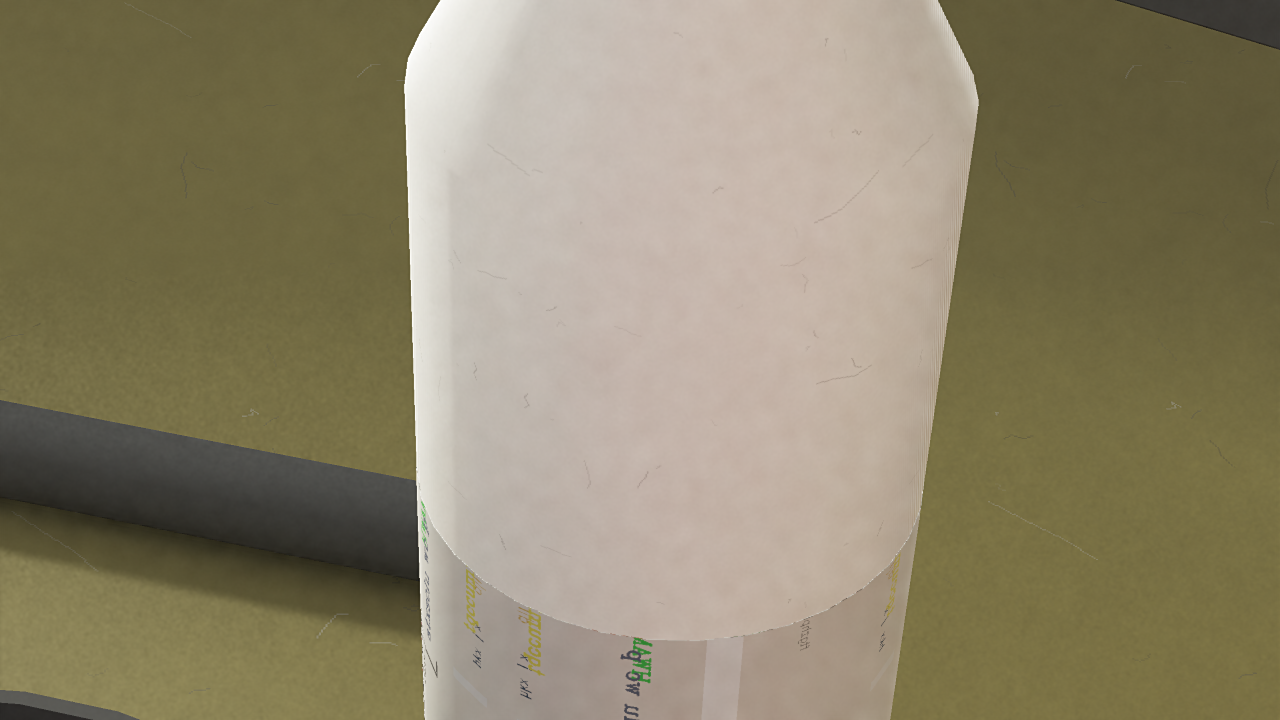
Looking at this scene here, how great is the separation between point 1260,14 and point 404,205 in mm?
276

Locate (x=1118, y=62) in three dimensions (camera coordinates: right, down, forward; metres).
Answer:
(0.164, -0.102, 0.825)

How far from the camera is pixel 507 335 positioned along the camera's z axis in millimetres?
358

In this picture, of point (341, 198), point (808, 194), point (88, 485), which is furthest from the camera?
point (341, 198)

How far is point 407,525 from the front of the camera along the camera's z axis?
1.971ft

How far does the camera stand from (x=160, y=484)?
61.2cm

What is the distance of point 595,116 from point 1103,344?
39.5 centimetres

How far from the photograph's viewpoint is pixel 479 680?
0.411 metres

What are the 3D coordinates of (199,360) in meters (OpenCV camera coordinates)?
(-0.125, 0.000, 0.684)

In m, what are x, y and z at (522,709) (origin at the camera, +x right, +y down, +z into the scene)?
(-0.020, 0.059, 0.406)

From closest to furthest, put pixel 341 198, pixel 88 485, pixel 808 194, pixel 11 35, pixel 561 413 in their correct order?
pixel 808 194 < pixel 561 413 < pixel 88 485 < pixel 341 198 < pixel 11 35

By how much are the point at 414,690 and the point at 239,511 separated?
6.6cm

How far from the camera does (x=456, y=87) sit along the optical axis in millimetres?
351

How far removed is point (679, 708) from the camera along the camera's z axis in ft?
1.298

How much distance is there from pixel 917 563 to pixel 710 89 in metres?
0.316

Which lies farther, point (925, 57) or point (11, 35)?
point (11, 35)

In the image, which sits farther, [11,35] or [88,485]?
[11,35]

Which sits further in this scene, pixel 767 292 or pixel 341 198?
pixel 341 198

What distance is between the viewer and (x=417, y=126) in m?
0.358

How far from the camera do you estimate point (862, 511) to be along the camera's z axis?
0.383 m

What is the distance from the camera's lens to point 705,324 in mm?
345

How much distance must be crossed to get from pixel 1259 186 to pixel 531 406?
463 millimetres
